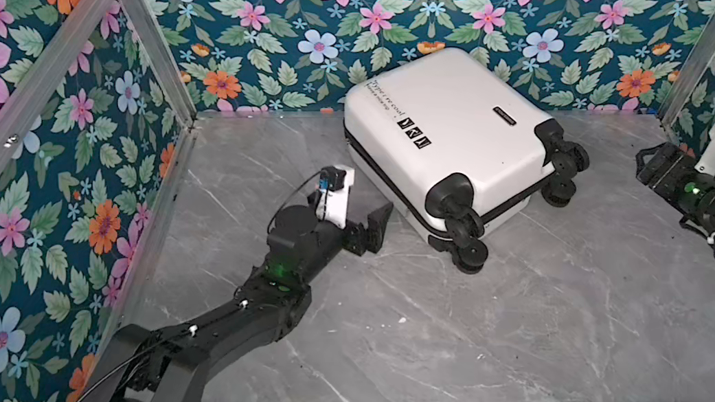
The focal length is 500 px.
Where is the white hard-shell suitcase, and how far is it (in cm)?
(450, 137), 90.1 cm
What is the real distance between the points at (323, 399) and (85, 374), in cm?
43.4
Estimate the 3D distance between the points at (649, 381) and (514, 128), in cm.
48.0
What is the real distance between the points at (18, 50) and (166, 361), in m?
0.555
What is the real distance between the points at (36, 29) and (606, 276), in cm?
105.7
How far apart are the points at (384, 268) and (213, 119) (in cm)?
59.1
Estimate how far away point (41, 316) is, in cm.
79.6
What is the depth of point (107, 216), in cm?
95.5
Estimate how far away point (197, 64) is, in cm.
115.0
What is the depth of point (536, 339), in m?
0.885
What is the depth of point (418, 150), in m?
0.888
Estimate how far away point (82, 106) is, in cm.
88.4
